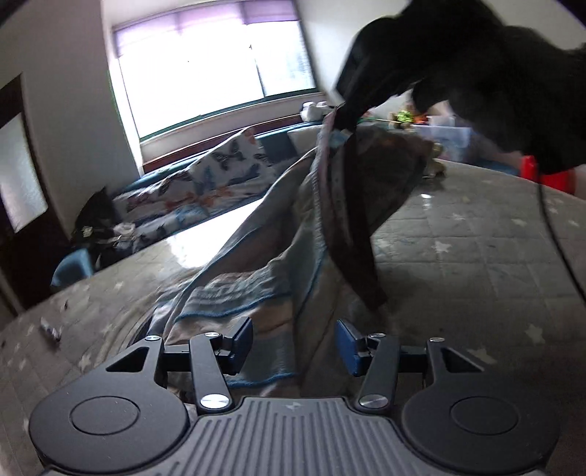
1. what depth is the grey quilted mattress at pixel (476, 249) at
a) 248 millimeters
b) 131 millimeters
a)
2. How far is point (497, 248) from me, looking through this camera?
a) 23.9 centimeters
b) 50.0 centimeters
a)
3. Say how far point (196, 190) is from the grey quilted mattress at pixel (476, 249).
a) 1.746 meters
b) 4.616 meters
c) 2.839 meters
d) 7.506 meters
a)
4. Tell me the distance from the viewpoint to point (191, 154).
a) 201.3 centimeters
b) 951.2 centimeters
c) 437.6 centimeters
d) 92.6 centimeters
a)
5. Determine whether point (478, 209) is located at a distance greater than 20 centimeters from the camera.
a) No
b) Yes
b)
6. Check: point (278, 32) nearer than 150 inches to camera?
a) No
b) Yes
b)
